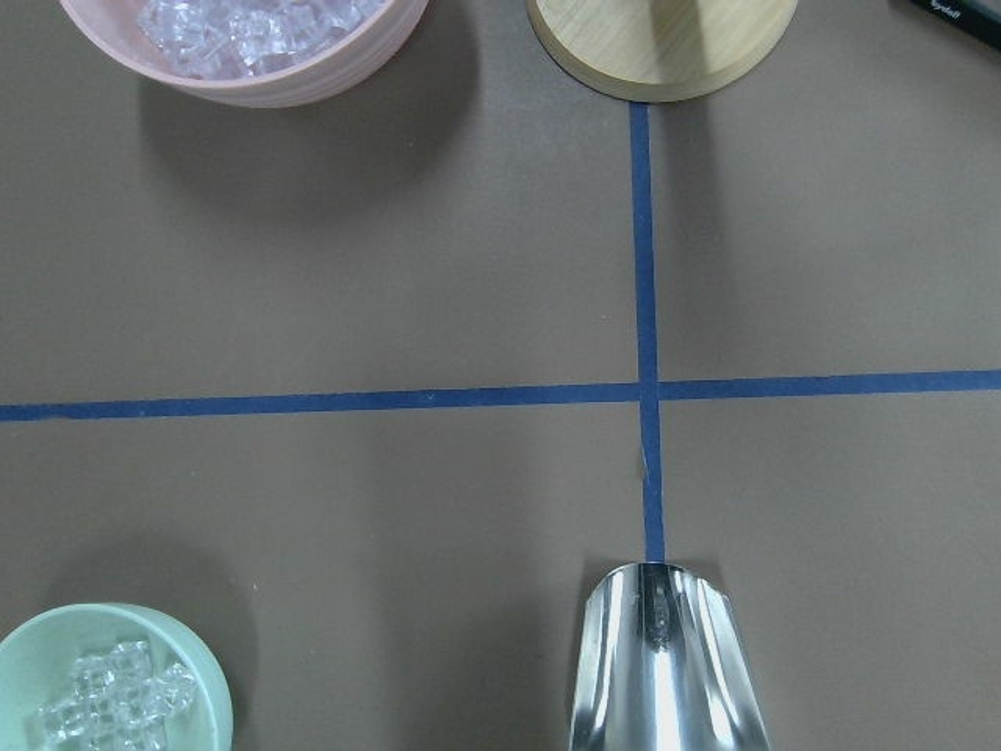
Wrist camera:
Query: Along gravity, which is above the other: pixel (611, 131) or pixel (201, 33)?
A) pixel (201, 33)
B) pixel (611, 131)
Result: A) pixel (201, 33)
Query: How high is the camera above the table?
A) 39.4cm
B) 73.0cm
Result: A) 39.4cm
